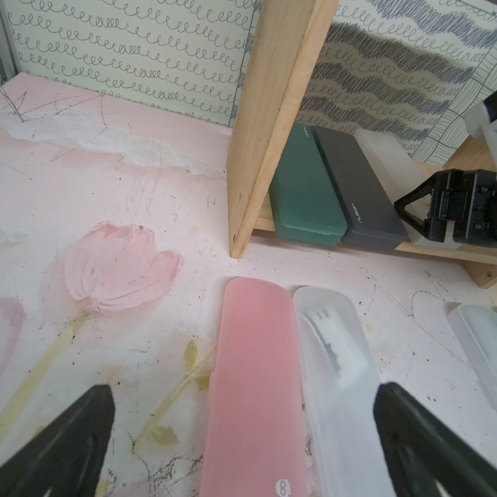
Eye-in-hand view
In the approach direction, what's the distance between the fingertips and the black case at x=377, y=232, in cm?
Around 19.7 centimeters
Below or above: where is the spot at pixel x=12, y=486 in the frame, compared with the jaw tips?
Below
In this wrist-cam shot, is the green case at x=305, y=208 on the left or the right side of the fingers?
Right
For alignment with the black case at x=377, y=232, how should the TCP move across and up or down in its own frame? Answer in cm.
13.7 centimeters right, then 3.3 centimeters down
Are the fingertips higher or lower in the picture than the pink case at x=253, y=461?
Higher
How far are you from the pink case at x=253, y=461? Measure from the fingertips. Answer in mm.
Around 141 millimeters
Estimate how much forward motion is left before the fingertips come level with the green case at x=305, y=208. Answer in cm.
Around 20.0 centimeters
